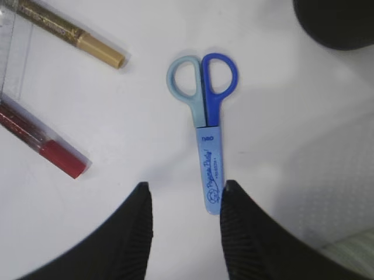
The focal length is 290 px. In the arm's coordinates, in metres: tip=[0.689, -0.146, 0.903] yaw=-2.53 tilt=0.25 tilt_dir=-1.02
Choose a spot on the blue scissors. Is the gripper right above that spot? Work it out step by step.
Blue scissors: pixel (206, 131)
Where the gripper would land: (181, 139)
Gap right in the image ≈ 0.018 m
Gap up in the image ≈ 0.007 m
Image right, in the arm's axes = (cos(yaw), sin(yaw)) = (cos(-2.53), sin(-2.53)) = (-0.819, -0.574)
Image up, in the arm's axes = (-sin(yaw), cos(yaw)) = (0.574, -0.819)
Move = gap right · image right + gap up · image up = 0.018 · (-0.819, -0.574) + 0.007 · (0.574, -0.819) = (-0.011, -0.016) m
Goal = tip + move = (0.689, -0.146) + (-0.011, -0.016) = (0.678, -0.162) m
Distance to move = √((-0.011)² + (-0.016)²) = 0.019 m
Lined up (within 0.02 m)? 0.019 < 0.02, so yes
